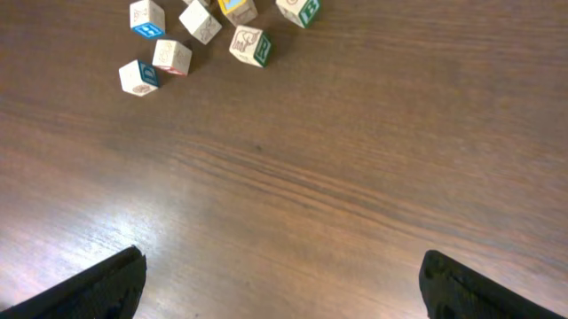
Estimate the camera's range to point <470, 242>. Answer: 25.0 cm
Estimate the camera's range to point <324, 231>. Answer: 29.2 cm
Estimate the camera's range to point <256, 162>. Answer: 32.1 cm
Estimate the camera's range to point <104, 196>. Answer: 39.1 cm
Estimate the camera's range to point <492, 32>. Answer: 25.6 cm
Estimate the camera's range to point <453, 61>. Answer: 26.5 cm
